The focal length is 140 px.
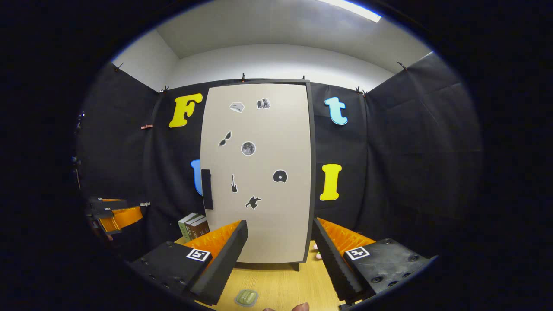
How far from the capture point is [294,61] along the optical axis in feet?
3.109

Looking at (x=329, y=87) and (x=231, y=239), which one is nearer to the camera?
(x=231, y=239)

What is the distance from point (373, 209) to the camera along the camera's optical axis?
2.586 feet

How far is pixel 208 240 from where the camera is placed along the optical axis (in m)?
0.088

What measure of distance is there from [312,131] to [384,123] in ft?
2.400

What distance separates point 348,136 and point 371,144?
0.670 ft

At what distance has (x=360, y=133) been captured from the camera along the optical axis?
3.111 feet

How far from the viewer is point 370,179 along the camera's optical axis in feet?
2.870

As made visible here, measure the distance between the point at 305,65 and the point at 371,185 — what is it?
126.0cm

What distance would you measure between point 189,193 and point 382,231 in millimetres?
1353

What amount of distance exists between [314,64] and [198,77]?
3.294ft

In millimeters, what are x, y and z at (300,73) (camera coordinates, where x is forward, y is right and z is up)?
(951, 194, 816)

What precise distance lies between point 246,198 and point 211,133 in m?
0.234

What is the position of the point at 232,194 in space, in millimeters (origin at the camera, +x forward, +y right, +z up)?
(361, -125, -111)

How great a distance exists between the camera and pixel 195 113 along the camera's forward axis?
78.6cm

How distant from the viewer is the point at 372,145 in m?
0.882

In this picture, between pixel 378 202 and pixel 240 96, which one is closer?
pixel 240 96

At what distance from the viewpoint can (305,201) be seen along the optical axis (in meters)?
0.378

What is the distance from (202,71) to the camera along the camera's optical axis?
0.787m

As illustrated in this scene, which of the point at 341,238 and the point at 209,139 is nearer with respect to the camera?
the point at 341,238

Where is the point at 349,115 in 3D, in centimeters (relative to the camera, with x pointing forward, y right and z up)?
(94.0, 56.5, 39.1)

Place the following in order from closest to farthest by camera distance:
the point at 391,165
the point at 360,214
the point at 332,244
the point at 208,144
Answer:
the point at 332,244, the point at 208,144, the point at 391,165, the point at 360,214

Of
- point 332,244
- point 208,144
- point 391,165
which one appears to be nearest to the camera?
point 332,244
